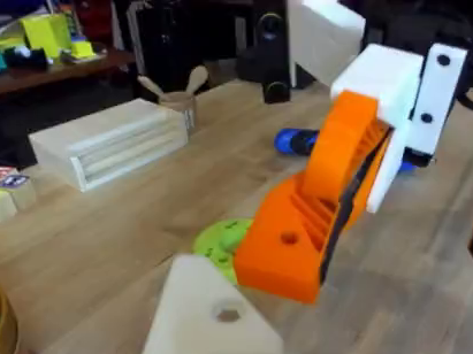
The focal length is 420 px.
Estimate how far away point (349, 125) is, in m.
0.186
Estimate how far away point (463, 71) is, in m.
0.247
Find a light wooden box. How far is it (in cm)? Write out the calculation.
Location: (90, 149)
Endpoints: (43, 167), (183, 120)
Span in the image = √((183 − 43)² + (167 − 120)²) = 148 px
True span ≈ 20.8 cm
Distance = focal length × true span ÷ span in the image = 420 × 20.8 ÷ 148 = 59.0 cm
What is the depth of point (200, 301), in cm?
11.9
